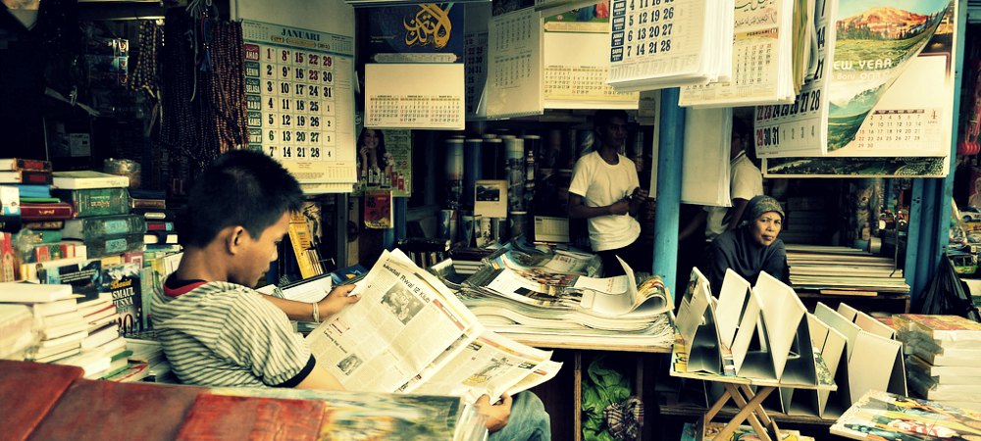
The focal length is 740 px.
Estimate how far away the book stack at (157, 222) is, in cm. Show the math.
Opposite edges: (153, 190), (153, 248)
Real size ≈ 21.2 cm
Size in pixels = 248 - 190 = 58 px
Distance from the camera = focal length × real size / size in pixels = 740 × 21.2 / 58 = 270.5 cm
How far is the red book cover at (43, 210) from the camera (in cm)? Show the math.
Opposite edges: (20, 212), (73, 211)
Real size ≈ 16.1 cm
Size in pixels = √((73 - 20)² + (212 - 211)²) = 53 px
Distance from the camera = focal length × real size / size in pixels = 740 × 16.1 / 53 = 224.8 cm
